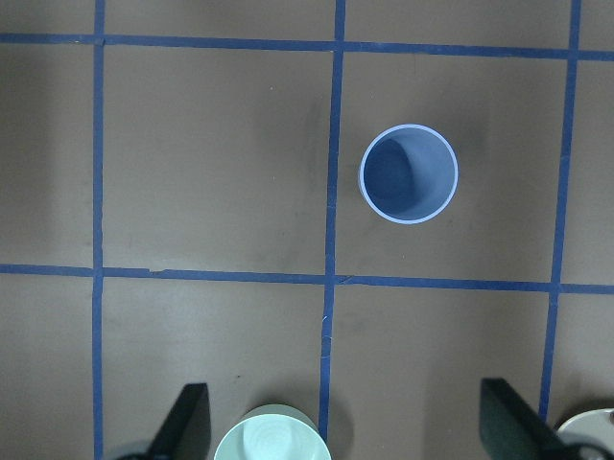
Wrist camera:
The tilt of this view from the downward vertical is 6 degrees.
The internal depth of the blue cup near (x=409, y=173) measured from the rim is 0.10 meters.
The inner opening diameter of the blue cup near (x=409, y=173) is 0.07 meters.
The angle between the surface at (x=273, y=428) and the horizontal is 4 degrees.
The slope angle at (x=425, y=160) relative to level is 84 degrees.
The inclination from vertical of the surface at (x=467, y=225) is 90 degrees.
